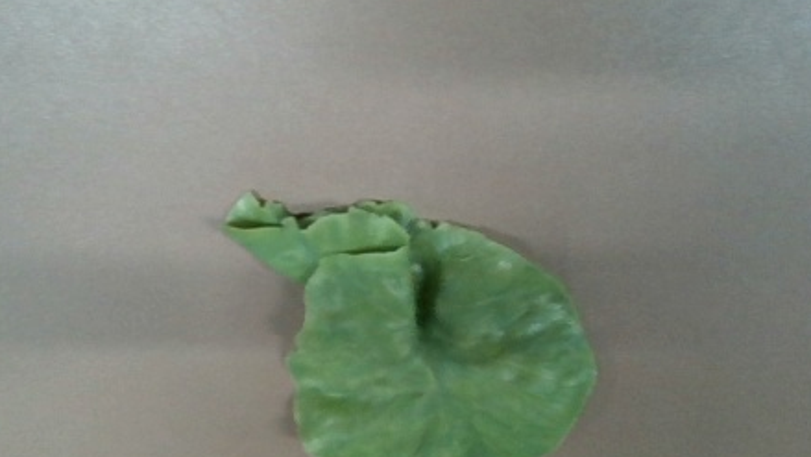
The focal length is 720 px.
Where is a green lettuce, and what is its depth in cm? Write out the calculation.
Location: (440, 358)
Edge pixels: (289, 363), (544, 270)
Size in the image = sqrt((544 - 289)^2 + (363 - 270)^2) = 271 px
Actual size ≈ 10.1 cm
Distance from the camera = focal length * actual size / size in the image = 720 * 10.1 / 271 = 26.8 cm
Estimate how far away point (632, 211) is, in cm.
25.7
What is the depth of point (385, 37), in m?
0.24
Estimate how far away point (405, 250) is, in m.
0.25
